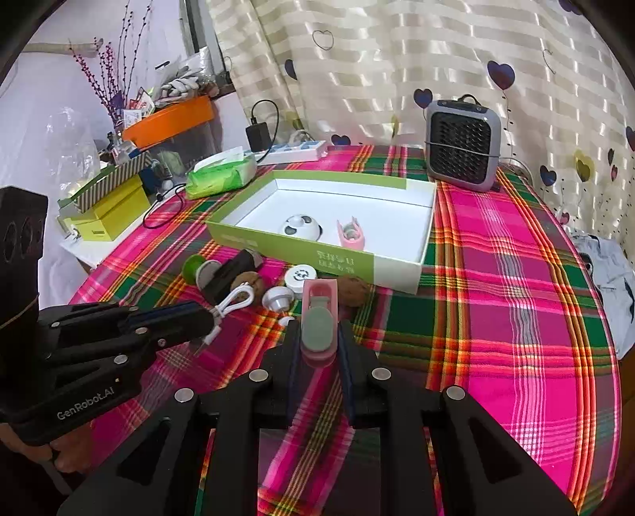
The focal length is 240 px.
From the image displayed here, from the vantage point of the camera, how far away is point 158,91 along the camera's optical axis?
0.381m

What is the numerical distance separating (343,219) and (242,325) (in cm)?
16.7

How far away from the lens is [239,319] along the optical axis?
200 millimetres

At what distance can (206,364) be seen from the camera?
0.170m

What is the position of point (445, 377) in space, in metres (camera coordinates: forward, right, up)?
(0.134, 0.086, -0.074)

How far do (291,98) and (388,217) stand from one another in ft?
1.378

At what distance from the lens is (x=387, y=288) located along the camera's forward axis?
200 millimetres

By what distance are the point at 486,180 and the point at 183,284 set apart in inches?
16.52

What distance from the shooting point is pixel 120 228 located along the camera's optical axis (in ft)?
1.365

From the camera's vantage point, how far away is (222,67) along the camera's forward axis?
1.746ft

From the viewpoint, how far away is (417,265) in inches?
6.62

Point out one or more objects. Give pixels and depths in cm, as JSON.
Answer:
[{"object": "orange-lidded bin", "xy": [171, 119], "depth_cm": 42.9}]

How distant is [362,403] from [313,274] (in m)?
0.138

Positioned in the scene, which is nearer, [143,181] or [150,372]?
[150,372]

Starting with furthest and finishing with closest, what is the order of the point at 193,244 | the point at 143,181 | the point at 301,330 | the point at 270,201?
the point at 143,181 > the point at 270,201 > the point at 193,244 > the point at 301,330

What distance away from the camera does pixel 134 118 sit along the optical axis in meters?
0.417

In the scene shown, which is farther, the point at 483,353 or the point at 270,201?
the point at 270,201

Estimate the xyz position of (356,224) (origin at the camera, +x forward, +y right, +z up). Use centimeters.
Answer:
(24.6, 4.1, 4.3)
